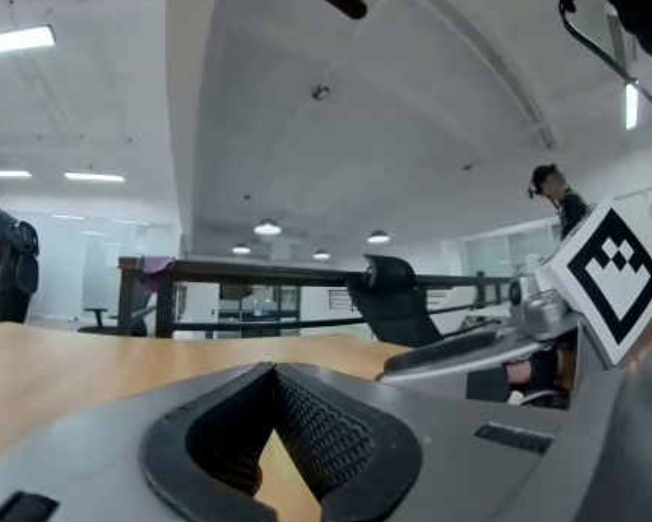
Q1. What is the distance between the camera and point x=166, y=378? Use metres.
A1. About 0.313 metres from the camera.

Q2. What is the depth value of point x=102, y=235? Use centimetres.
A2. 317.1 centimetres or so.

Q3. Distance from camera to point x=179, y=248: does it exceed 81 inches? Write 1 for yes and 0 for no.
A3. 1

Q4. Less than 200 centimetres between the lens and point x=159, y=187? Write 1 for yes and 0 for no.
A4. 0

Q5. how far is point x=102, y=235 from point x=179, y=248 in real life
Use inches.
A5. About 66.9 inches, straight-line.

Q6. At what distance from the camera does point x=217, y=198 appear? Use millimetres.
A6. Looks like 4345 millimetres.

